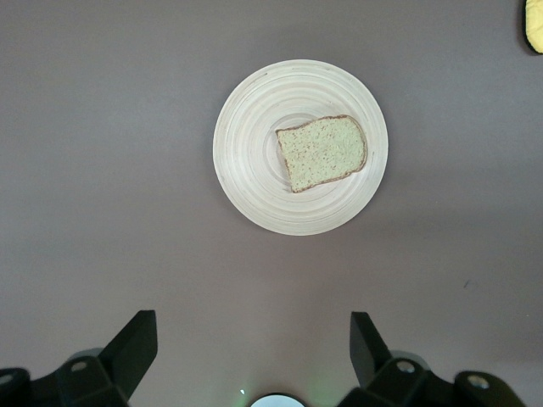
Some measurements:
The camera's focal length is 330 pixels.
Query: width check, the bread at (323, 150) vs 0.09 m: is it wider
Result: Yes
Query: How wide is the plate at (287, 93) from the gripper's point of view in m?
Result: Best guess: 0.303 m.
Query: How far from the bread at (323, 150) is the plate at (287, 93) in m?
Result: Best guess: 0.117 m.
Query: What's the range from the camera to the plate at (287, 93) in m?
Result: 0.572 m, roughly.
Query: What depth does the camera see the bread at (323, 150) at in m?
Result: Approximately 0.578 m.
